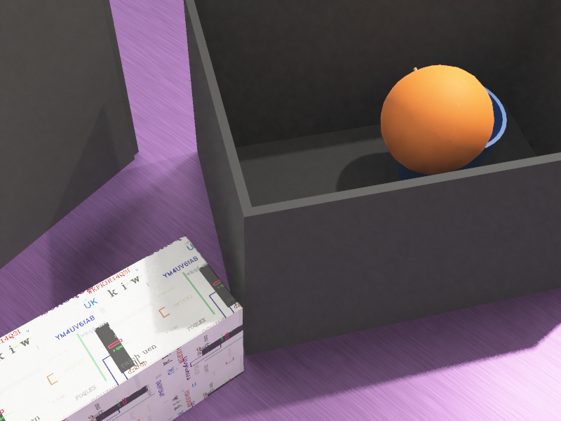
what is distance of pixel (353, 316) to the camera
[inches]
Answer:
19.2
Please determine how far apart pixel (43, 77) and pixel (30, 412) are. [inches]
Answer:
8.7
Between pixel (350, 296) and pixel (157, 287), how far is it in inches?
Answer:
5.1
